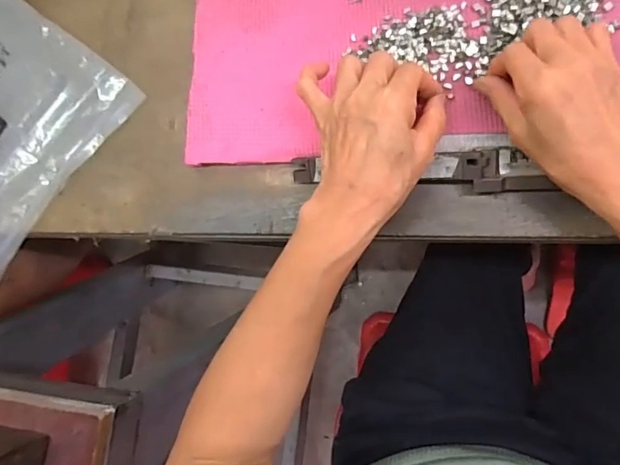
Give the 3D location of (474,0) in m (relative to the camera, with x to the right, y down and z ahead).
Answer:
(0.131, -0.184, 0.352)

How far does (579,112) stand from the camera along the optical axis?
26.5 cm

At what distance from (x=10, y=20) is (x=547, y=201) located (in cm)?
49.7

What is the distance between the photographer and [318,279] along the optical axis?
31.1cm

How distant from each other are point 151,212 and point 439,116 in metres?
0.257

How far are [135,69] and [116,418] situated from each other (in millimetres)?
329

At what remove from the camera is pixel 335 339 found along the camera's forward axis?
108.6cm

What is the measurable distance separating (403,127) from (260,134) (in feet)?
0.464

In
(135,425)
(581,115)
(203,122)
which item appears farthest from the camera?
(135,425)

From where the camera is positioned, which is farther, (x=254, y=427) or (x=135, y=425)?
(x=135, y=425)

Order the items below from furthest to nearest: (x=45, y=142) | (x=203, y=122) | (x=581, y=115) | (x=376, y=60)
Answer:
1. (x=45, y=142)
2. (x=203, y=122)
3. (x=376, y=60)
4. (x=581, y=115)

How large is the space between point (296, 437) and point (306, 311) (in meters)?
0.694

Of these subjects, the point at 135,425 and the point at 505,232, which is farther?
the point at 135,425

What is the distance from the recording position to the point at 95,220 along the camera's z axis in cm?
43.6

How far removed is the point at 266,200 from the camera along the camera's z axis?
1.311 feet

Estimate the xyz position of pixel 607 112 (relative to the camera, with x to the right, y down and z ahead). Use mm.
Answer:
(183, -74, 267)

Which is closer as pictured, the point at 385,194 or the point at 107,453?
the point at 385,194

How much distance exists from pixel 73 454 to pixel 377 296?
703 millimetres

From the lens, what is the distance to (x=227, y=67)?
40.7 cm

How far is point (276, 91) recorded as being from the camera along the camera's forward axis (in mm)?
393

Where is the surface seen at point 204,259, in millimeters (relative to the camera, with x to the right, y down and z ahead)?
(-236, 59, 1123)

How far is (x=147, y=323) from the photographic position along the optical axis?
1.117m

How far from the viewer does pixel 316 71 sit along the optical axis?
13.41 inches
